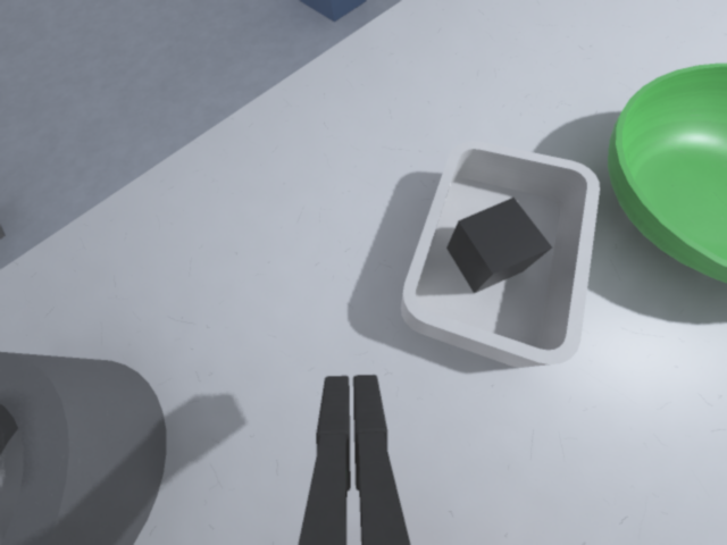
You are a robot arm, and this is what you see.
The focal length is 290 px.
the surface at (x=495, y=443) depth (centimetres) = 13
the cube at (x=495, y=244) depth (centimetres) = 13
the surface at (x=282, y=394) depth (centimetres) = 15
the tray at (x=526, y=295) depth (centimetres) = 15
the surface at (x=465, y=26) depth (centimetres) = 24
